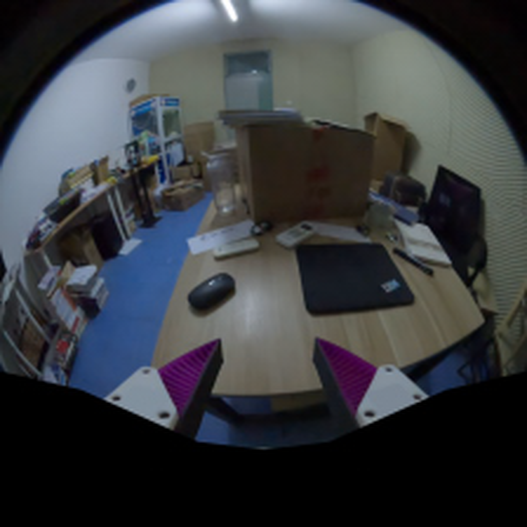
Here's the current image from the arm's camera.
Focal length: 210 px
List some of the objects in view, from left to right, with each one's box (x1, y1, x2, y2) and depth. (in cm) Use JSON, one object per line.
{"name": "large cardboard box", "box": [162, 184, 205, 212], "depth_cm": 249.4}
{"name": "large cardboard box", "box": [169, 162, 200, 181], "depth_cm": 293.0}
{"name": "large cardboard box", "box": [184, 122, 214, 162], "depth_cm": 272.3}
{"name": "black computer mouse", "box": [188, 273, 235, 311], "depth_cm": 39.1}
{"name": "white paper sheet", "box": [188, 221, 254, 254], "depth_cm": 56.9}
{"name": "clear glass jar", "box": [207, 153, 235, 216], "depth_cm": 59.6}
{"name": "white remote control", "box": [214, 238, 259, 259], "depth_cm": 51.9}
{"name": "large cardboard box", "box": [235, 125, 374, 221], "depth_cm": 54.2}
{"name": "white remote control", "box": [275, 224, 315, 249], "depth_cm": 54.2}
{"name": "black mouse pad", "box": [296, 245, 414, 313], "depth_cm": 42.5}
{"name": "white paper sheet", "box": [303, 221, 372, 242], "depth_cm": 60.2}
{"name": "large cardboard box", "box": [365, 113, 407, 181], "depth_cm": 161.2}
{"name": "open notebook", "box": [395, 221, 452, 266], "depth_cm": 51.6}

